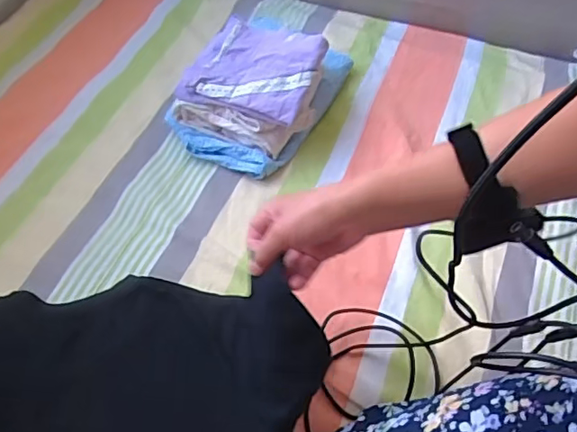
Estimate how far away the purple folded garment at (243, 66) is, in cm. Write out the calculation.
Edge pixels: (195, 60), (310, 89)
Actual size ≈ 18.1 cm
Apparent size = √((310 - 195)² + (89 - 60)²) = 119 px
Focal length ≈ 540 px
Distance = focal length · actual size / apparent size = 540 · 18.1 / 119 = 82.1 cm
